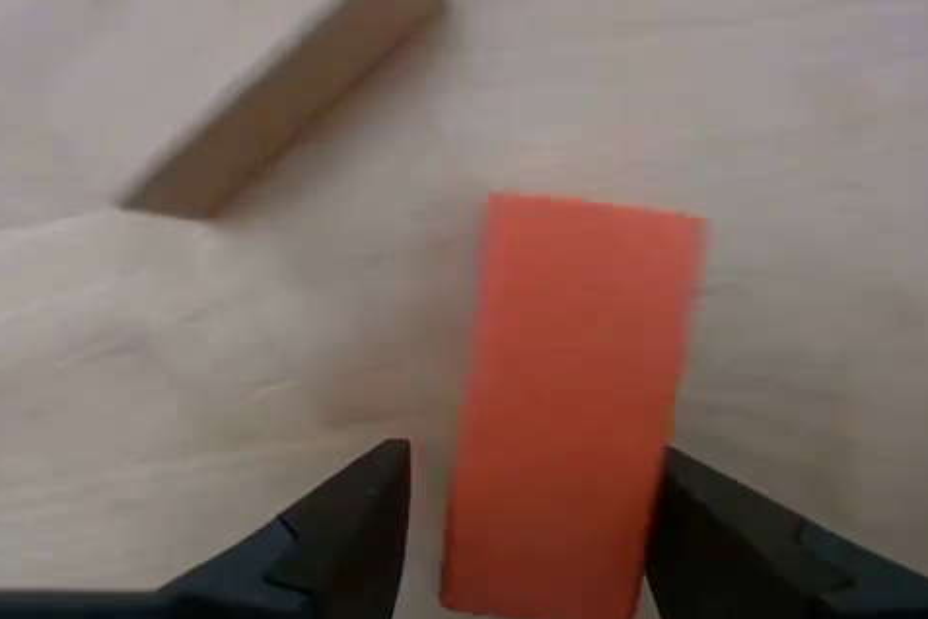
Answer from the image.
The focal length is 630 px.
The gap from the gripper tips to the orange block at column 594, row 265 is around 3.8 centimeters.
